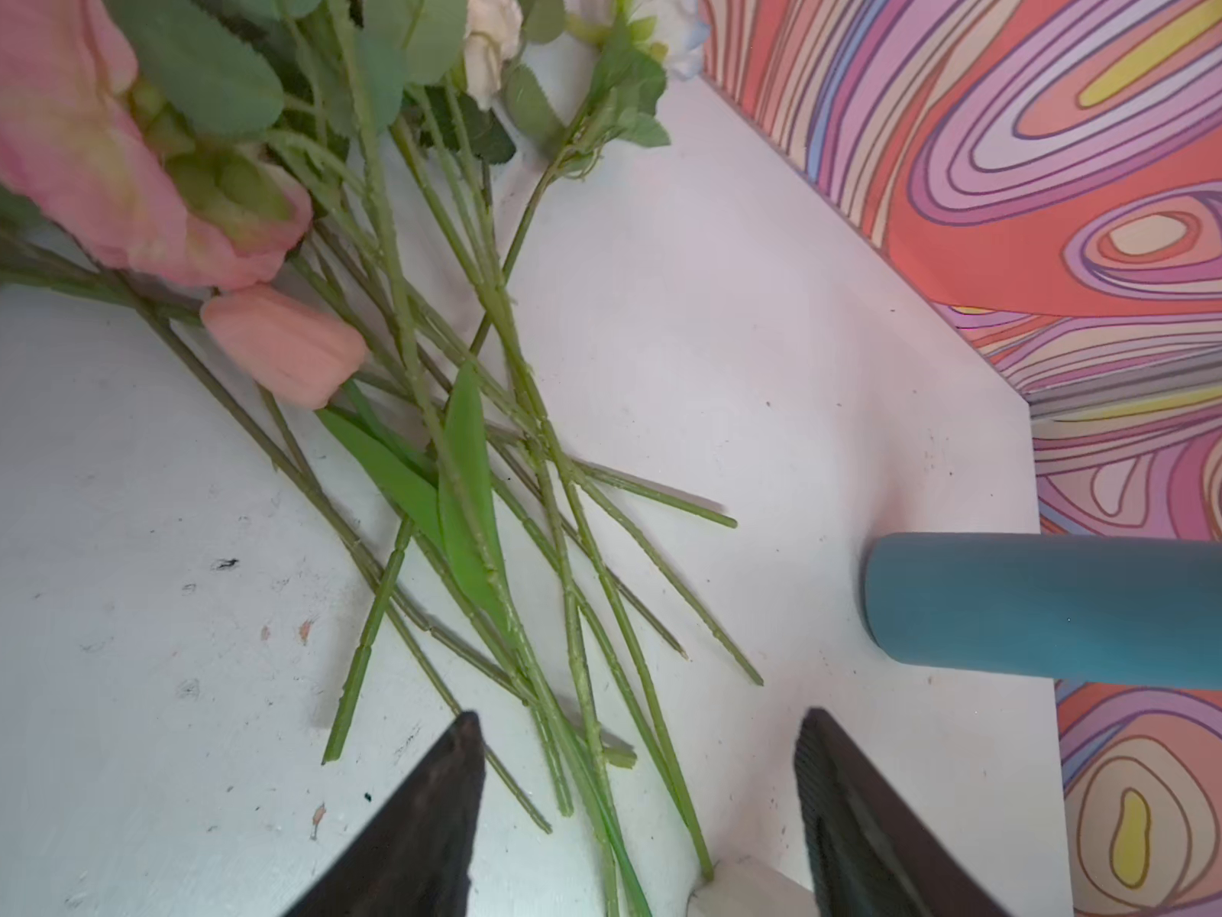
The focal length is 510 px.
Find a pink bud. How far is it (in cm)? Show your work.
Location: (298, 348)
Endpoints: (253, 378), (302, 304)
Size in the image = sqrt((302 - 253)^2 + (378 - 304)^2) = 89 px
Physical size ≈ 2.8 cm
Depth = focal length * physical size / size in the image = 510 * 2.8 / 89 = 16.0 cm
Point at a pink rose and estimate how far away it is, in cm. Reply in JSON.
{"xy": [49, 62], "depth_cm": 11.2}
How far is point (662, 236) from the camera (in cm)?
34.5
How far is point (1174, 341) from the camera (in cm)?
63.1
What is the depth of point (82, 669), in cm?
15.8
